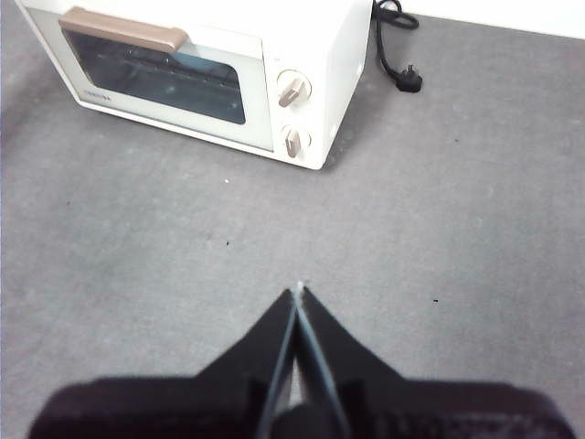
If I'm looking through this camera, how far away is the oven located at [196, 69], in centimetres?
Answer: Approx. 46.0 cm
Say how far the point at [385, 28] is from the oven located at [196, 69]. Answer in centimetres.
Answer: Approx. 40.1 cm
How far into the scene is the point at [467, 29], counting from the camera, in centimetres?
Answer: Approx. 71.3 cm
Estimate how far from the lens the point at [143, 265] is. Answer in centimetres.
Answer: Approx. 48.2 cm
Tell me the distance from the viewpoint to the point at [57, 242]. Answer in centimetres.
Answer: Approx. 49.7 cm
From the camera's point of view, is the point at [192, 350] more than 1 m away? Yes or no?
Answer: No
